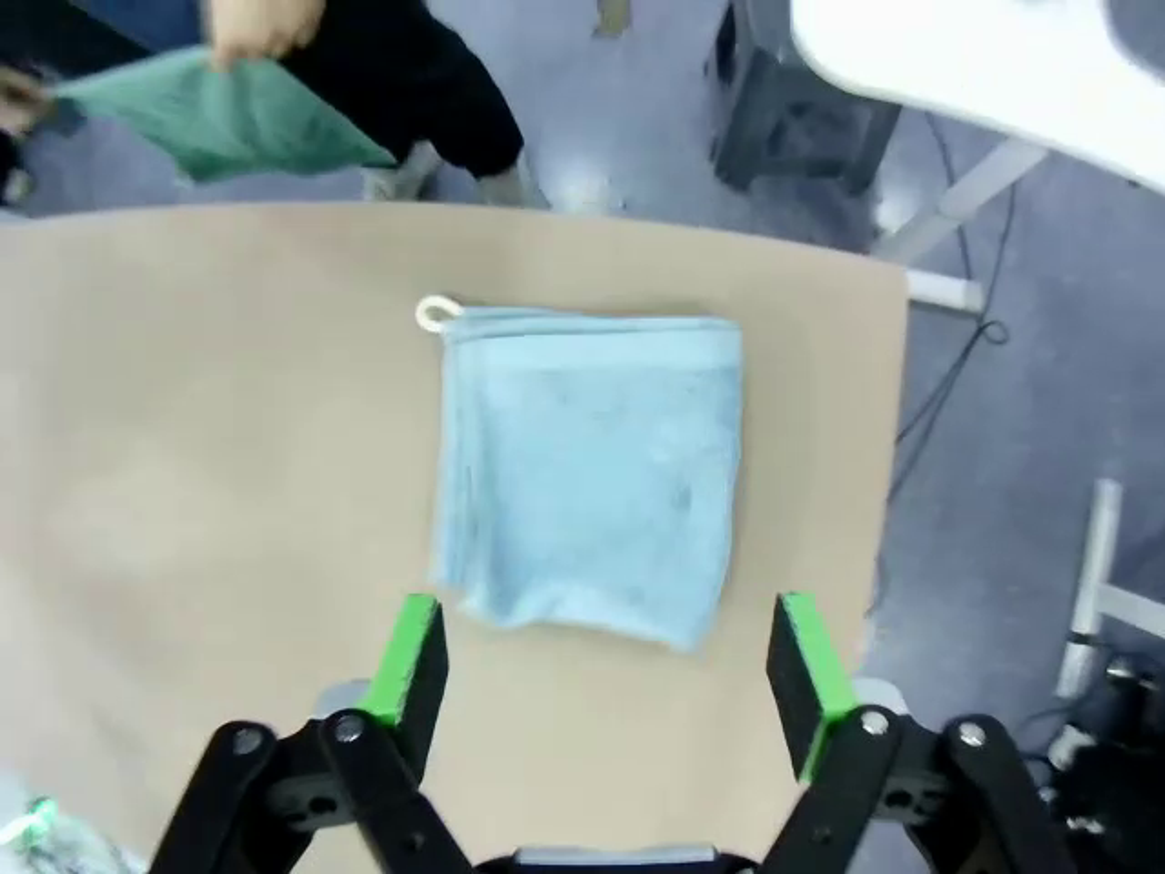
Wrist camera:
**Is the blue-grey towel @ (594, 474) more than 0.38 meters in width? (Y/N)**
N.

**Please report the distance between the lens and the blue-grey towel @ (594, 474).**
Around 0.369 meters.

